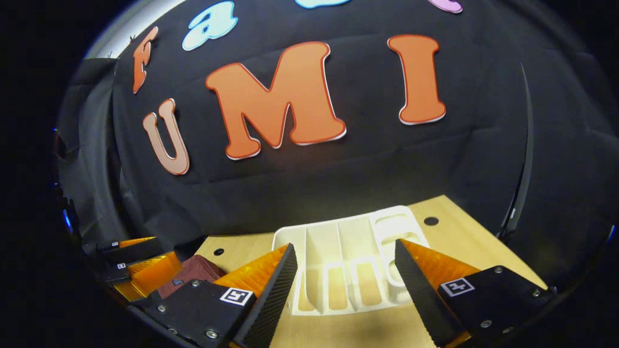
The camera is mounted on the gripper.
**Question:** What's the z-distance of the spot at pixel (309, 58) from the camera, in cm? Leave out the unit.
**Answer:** 38.9

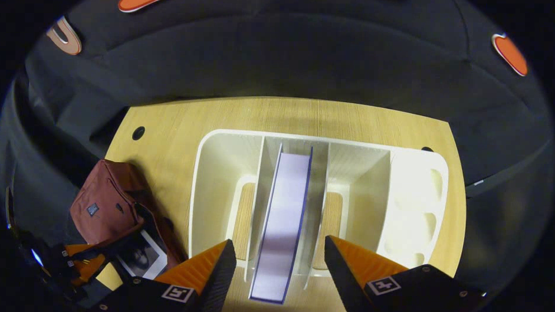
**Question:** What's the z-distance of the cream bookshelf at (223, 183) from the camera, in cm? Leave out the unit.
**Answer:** 31.2

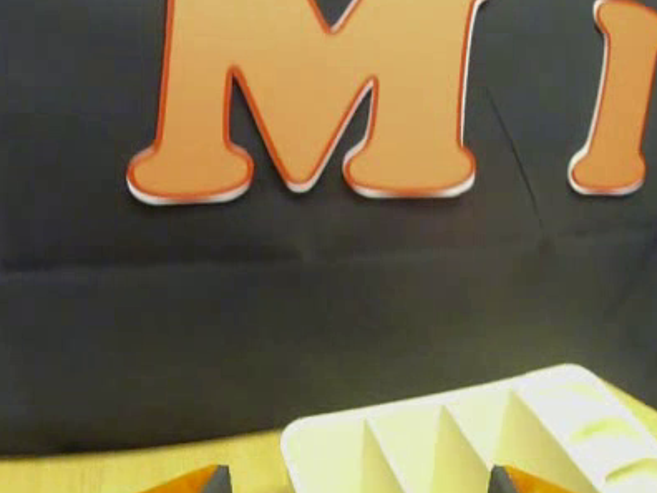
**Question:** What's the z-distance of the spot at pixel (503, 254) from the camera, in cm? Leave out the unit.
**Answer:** 65.6

